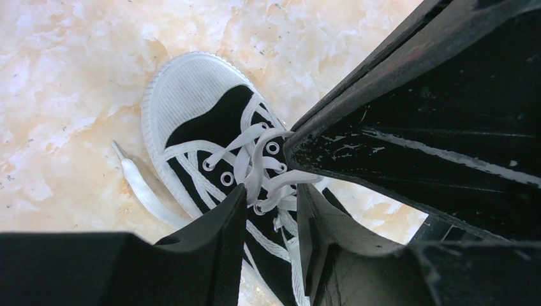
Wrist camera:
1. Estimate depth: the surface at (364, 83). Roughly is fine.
7 centimeters
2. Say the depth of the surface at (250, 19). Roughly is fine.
25 centimeters
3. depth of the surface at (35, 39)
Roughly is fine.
21 centimeters
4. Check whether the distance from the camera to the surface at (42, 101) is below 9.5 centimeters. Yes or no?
no
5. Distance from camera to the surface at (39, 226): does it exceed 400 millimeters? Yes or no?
no
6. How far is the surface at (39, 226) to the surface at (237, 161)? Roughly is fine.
15 centimeters
